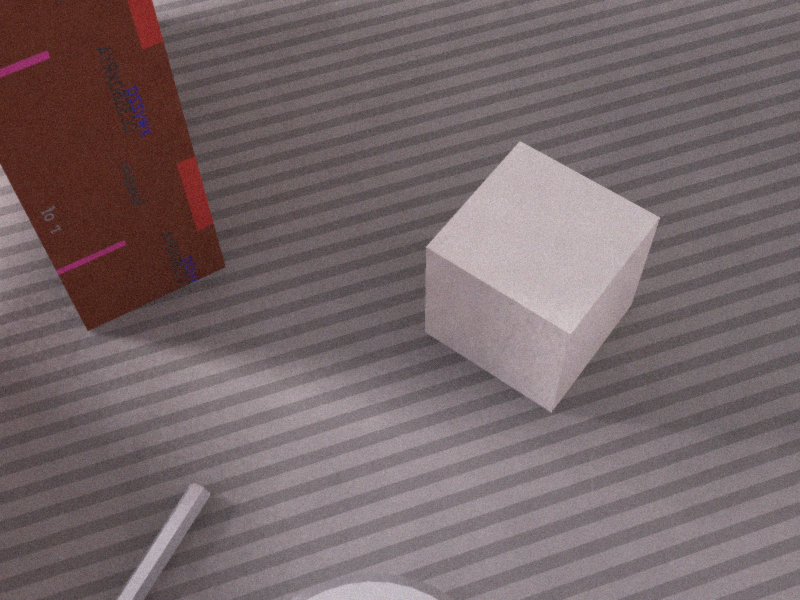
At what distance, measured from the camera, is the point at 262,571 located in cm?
36.5

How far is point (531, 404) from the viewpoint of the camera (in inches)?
15.64

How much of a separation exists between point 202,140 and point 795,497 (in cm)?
28.0

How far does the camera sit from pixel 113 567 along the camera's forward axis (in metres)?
0.367

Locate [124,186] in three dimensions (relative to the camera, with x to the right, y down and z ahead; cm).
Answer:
(-9.4, -3.9, 36.4)

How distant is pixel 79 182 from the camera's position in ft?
1.154

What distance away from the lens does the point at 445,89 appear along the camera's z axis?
480 mm

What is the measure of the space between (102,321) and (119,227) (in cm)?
5.3

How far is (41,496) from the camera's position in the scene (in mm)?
381

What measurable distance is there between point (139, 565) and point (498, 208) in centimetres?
17.3

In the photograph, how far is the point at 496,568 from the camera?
36.5 centimetres

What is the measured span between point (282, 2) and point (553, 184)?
0.200m

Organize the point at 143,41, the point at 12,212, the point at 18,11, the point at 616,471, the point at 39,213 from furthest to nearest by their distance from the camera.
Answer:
the point at 12,212 > the point at 616,471 > the point at 39,213 > the point at 143,41 > the point at 18,11

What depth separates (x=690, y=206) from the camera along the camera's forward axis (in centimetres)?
44.4

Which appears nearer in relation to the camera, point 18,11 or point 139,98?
point 18,11

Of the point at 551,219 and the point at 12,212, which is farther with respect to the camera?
the point at 12,212

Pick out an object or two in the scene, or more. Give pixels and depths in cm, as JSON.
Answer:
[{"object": "block", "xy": [535, 273], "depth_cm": 35.9}]

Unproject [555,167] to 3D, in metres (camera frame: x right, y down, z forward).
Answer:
(0.056, -0.047, 0.382)
